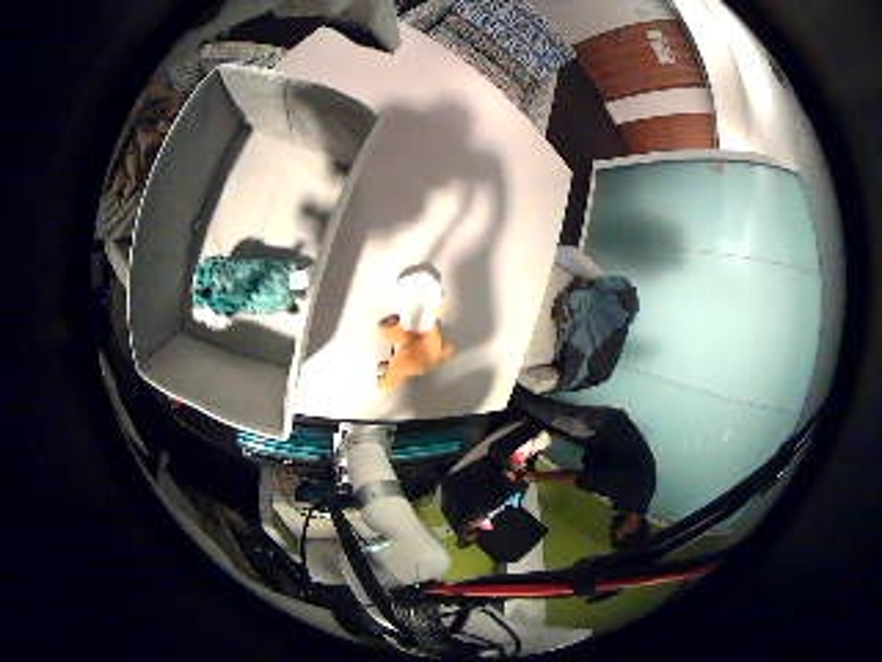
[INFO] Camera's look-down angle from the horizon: 56 degrees
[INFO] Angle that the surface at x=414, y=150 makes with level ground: 0 degrees
